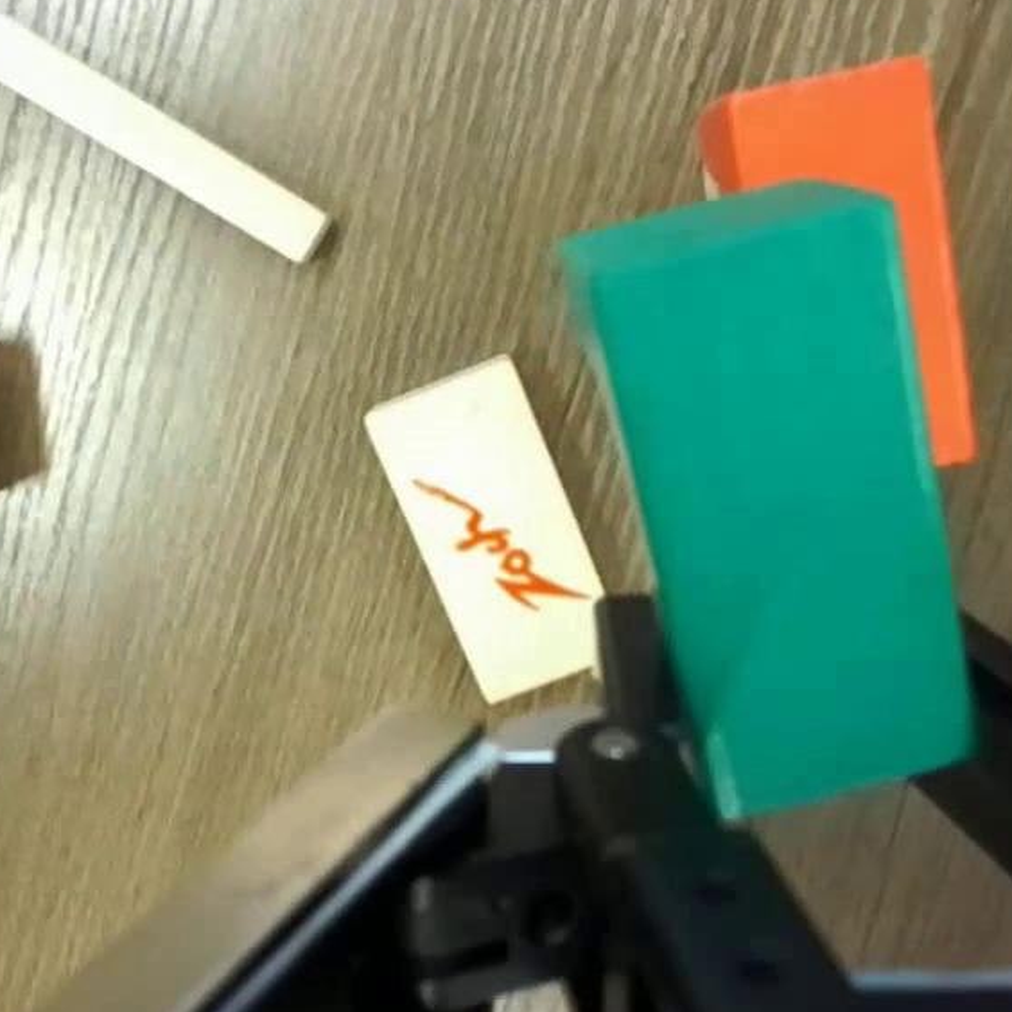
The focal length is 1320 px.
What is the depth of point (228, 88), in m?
0.237
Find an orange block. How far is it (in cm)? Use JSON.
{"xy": [838, 128], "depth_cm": 18.9}
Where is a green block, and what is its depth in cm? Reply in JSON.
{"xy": [776, 478], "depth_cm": 13.2}
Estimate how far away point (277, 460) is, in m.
0.254
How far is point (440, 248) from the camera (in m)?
0.246
